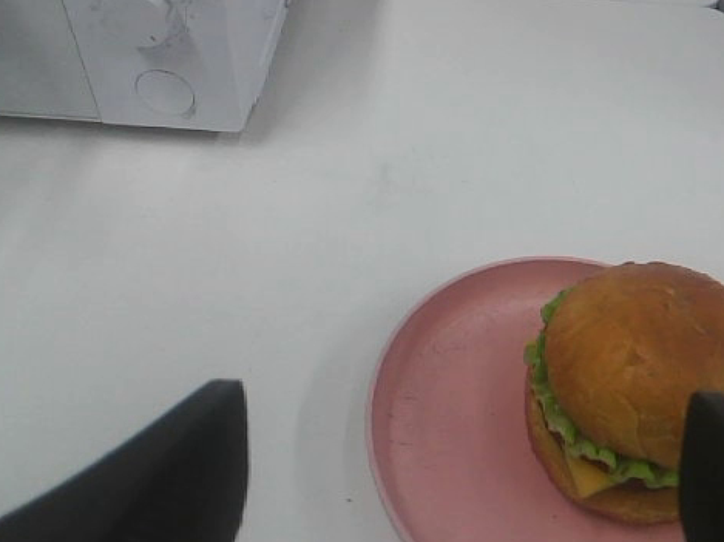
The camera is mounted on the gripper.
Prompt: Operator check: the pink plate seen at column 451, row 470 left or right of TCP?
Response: Left.

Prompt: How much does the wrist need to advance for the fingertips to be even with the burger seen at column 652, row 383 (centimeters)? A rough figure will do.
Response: About 15 centimeters.

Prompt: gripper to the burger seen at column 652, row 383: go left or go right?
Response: Right.

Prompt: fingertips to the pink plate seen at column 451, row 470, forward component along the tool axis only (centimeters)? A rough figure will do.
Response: About 20 centimeters.

